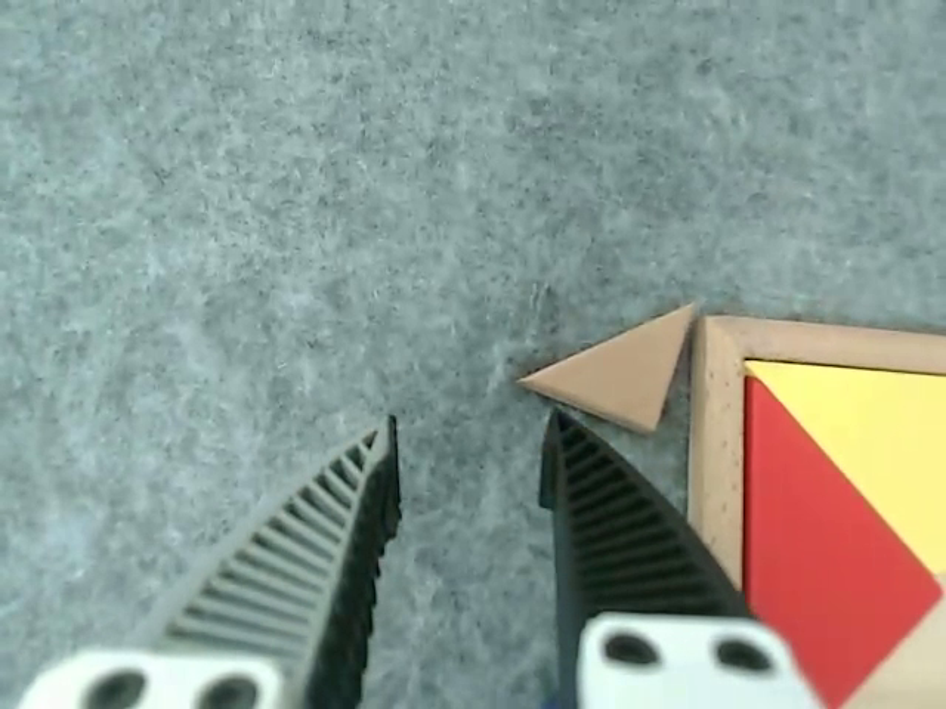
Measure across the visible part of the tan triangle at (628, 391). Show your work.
Physical size ≈ 2.3 cm
Edge pixels: (606, 341), (647, 432)
Apparent size = √((647 − 606)² + (432 − 341)²) = 100 px
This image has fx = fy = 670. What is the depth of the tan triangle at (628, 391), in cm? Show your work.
Depth = focal length × physical size ÷ apparent size = 670 × 2.3 ÷ 100 = 15.4 cm
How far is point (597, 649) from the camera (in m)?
0.073
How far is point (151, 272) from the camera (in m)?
0.151
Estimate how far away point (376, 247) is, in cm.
15.8
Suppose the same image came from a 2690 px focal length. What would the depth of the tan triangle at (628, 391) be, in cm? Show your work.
Depth = focal length × physical size ÷ apparent size = 2690 × 2.3 ÷ 100 = 61.9 cm
